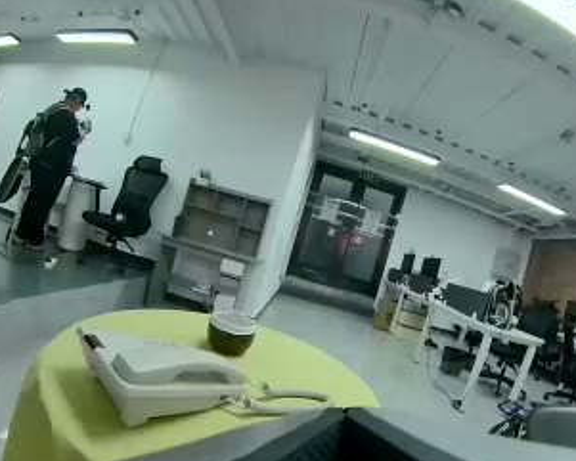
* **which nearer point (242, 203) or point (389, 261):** point (242, 203)
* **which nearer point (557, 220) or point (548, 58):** point (548, 58)
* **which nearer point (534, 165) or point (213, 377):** point (213, 377)
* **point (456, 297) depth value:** 240 cm
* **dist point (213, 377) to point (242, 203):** 256 cm
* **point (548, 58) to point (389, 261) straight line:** 347 cm
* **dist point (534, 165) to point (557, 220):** 177 cm
